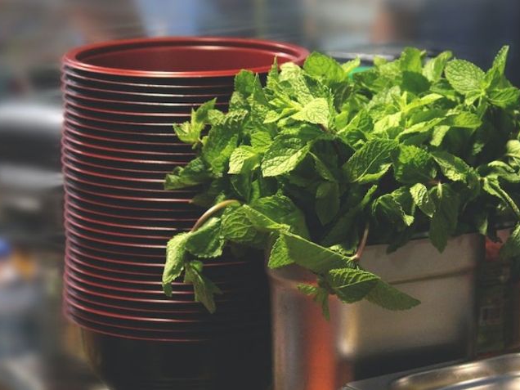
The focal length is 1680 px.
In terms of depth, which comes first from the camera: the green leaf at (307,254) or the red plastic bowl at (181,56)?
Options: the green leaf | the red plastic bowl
the green leaf
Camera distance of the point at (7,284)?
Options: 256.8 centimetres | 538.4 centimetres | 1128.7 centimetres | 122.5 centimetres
122.5 centimetres
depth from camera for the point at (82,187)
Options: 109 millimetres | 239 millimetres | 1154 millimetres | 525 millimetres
1154 millimetres
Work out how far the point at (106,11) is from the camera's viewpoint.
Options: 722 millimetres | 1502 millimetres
1502 millimetres
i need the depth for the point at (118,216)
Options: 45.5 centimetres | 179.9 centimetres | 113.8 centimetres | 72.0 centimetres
113.8 centimetres
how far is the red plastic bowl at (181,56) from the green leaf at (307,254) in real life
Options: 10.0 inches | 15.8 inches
10.0 inches
